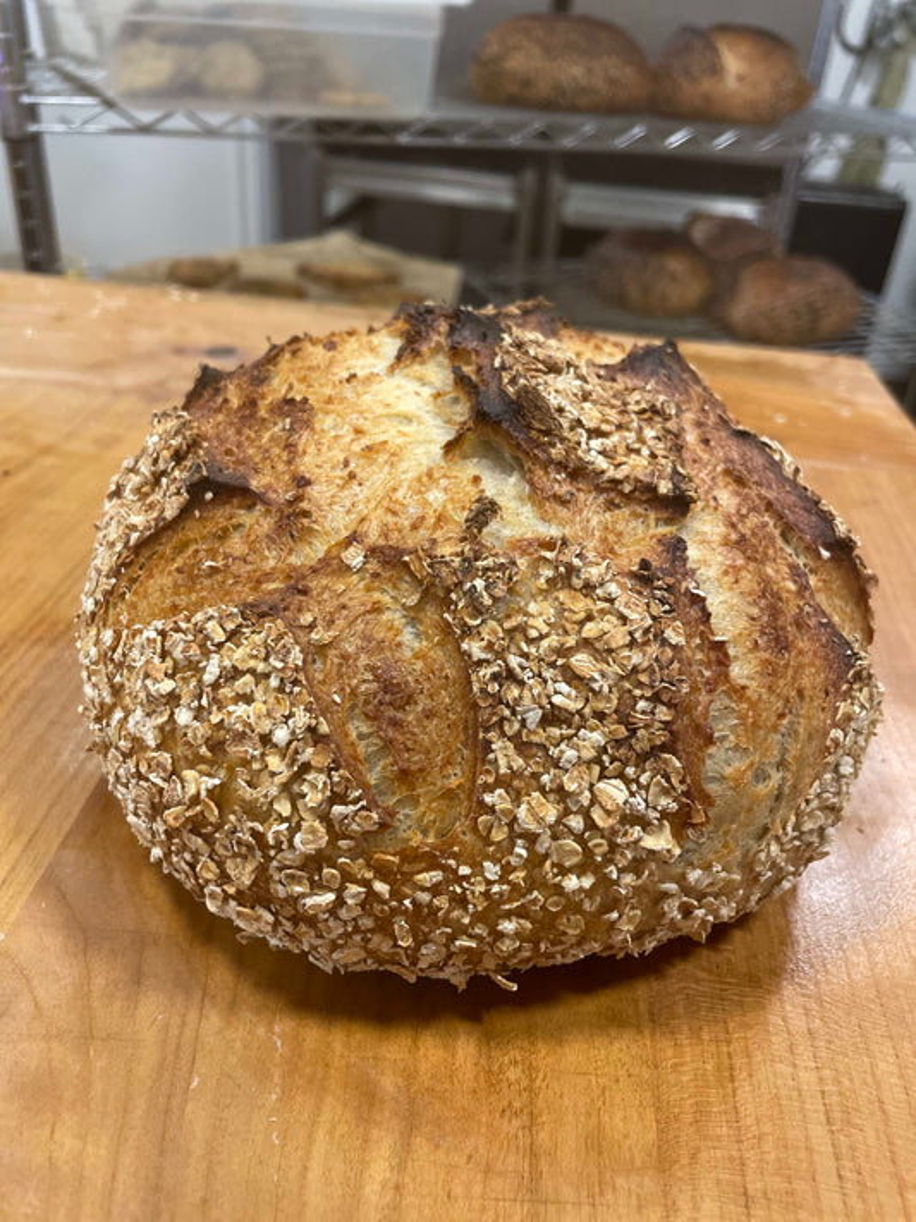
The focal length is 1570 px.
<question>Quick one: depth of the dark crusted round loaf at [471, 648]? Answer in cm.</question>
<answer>Roughly 43.4cm</answer>
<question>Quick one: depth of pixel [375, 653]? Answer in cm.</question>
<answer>Roughly 43.7cm</answer>
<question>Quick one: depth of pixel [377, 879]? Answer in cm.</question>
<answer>Roughly 43.4cm</answer>
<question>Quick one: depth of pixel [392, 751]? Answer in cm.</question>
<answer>Roughly 43.4cm</answer>
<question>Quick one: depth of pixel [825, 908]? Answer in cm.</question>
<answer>Roughly 47.9cm</answer>
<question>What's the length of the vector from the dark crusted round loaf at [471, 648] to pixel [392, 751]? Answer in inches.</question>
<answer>Roughly 1.4in</answer>
